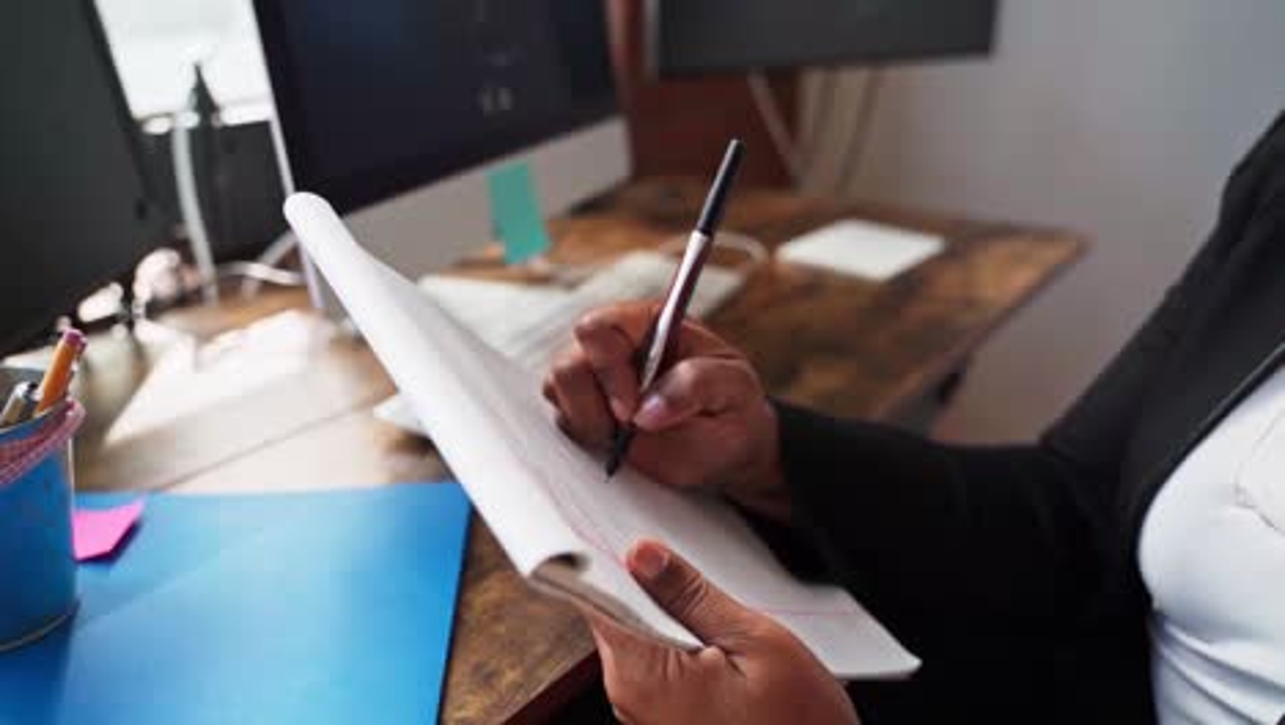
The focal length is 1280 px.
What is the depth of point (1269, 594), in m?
0.486
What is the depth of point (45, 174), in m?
0.605
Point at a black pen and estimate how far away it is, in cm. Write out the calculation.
Location: (679, 295)
Endpoints: (608, 476), (739, 141)
Apparent span = √((739 − 608)² + (476 − 141)²) = 360 px
Actual span ≈ 15.0 cm
Depth = focal length × actual span / apparent span = 1280 × 15.0 / 360 = 53.3 cm
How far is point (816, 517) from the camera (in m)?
0.576
